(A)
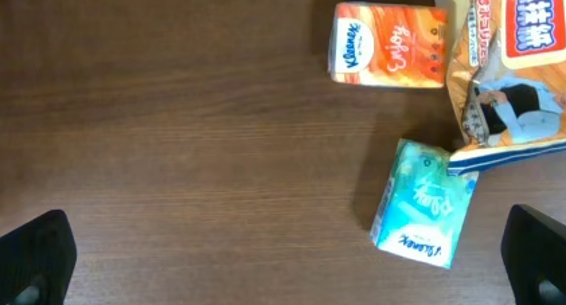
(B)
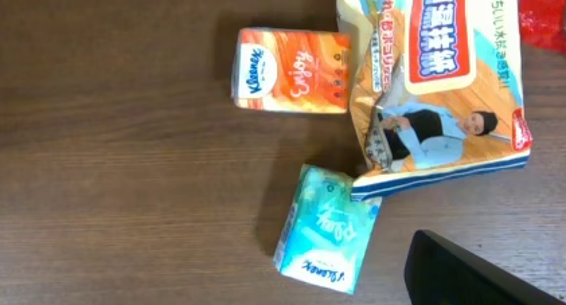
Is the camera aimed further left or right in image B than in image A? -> right
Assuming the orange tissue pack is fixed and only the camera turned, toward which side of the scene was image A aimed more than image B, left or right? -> left
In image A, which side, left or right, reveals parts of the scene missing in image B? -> left
